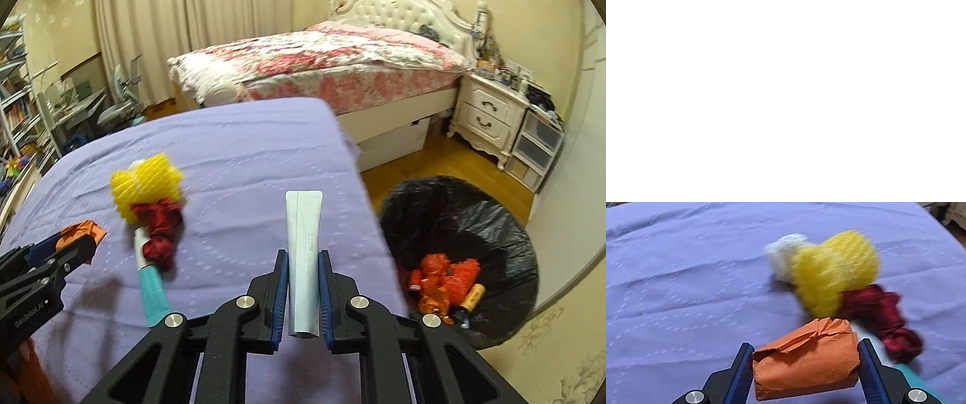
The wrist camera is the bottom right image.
how long is the orange paper wad near x=806, y=363 actually, not in the image
Measure in centimeters. No need to be exact. Number only.
5

What's the depth to the orange paper wad near x=806, y=363, in centimeters? No need to be exact. Number only.
10

